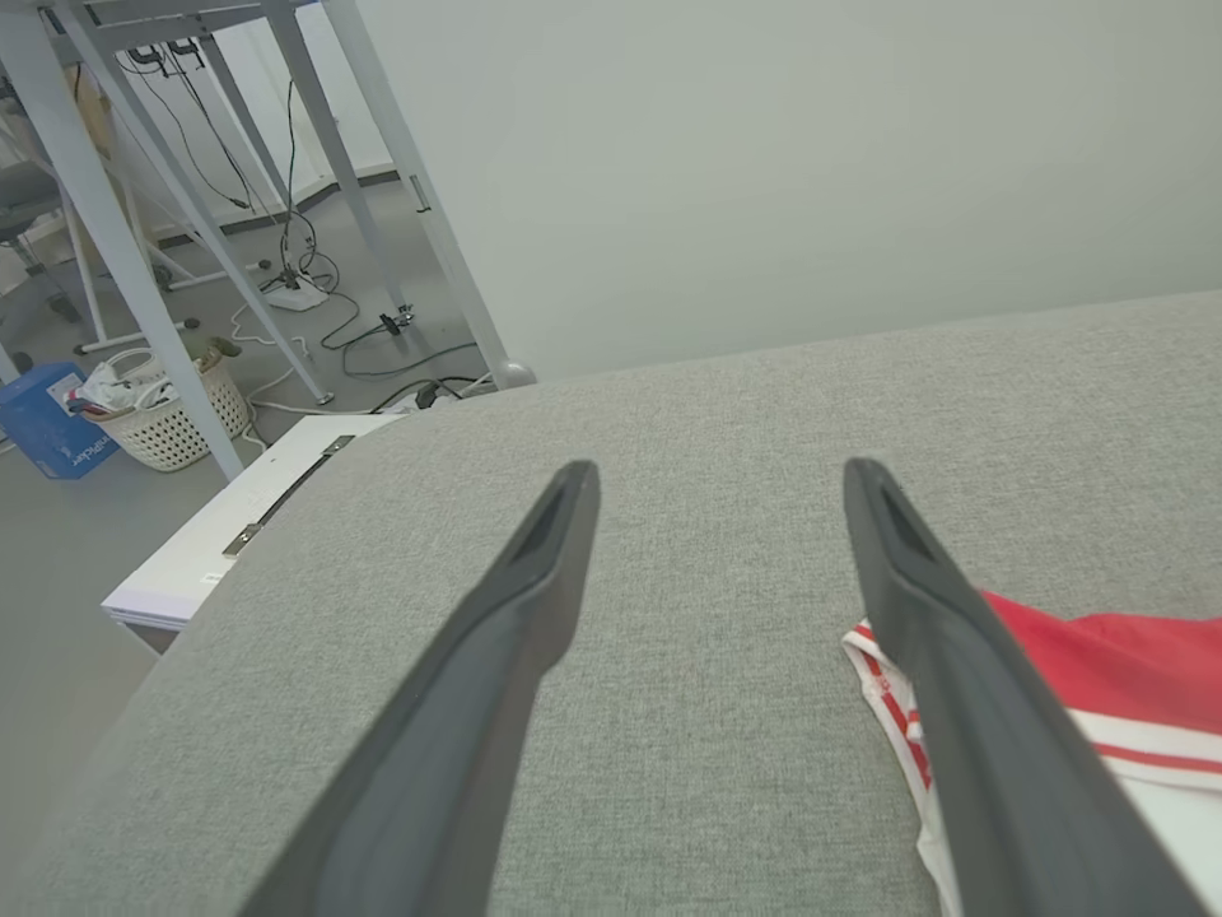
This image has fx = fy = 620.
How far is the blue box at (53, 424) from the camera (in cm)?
120.3
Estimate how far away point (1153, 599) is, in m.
0.21
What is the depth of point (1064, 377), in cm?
32.2
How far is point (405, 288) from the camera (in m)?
1.72
